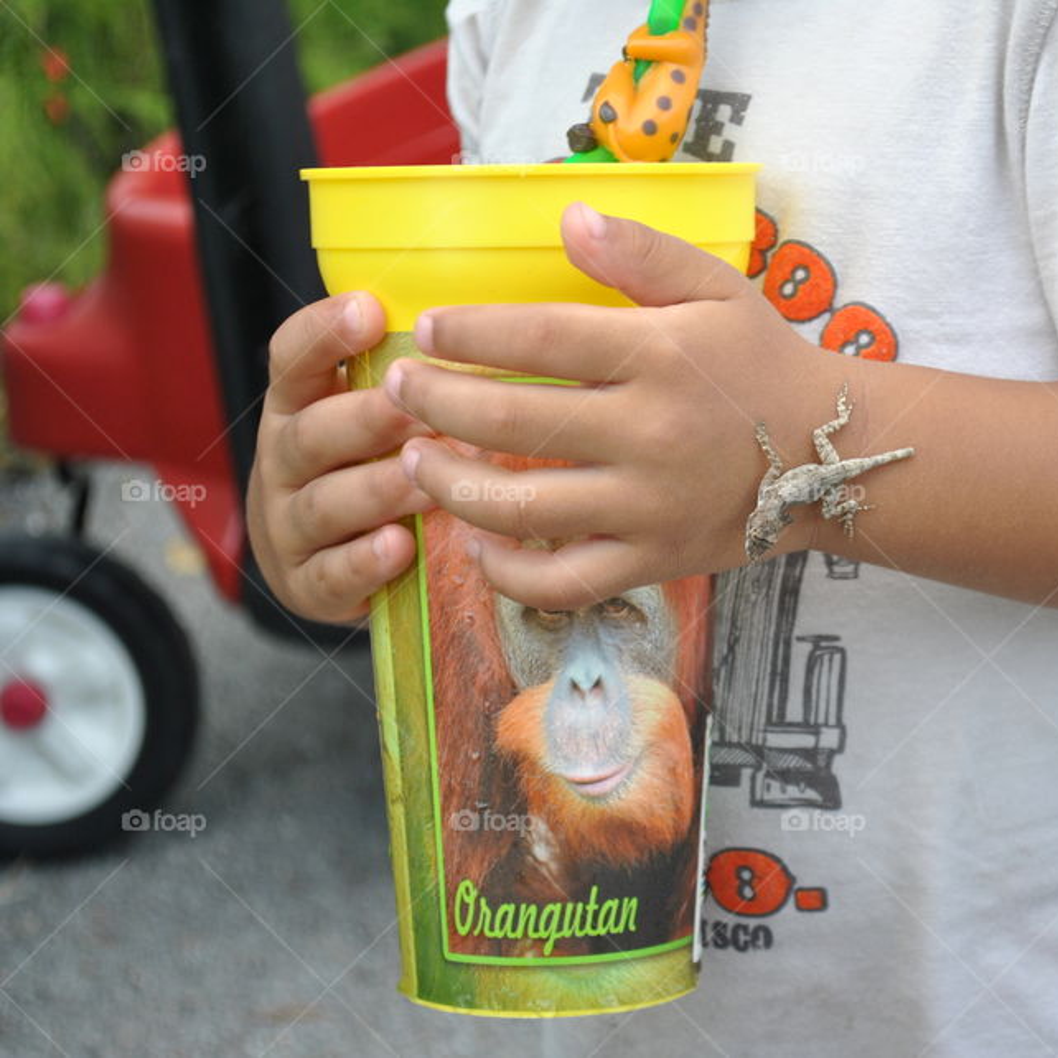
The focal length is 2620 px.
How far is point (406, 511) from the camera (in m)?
0.547
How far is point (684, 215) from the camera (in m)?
0.531
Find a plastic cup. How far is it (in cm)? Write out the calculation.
Position in the image: (514, 684)
Edges: (495, 170), (561, 1014)
Size in pixels = sqrt((561 - 495)^2 + (1014 - 170)^2) = 847 px
Real size ≈ 18.0 cm
Distance = focal length * real size / size in pixels = 2620 * 18.0 / 847 = 55.7 cm
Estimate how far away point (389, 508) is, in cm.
54.7
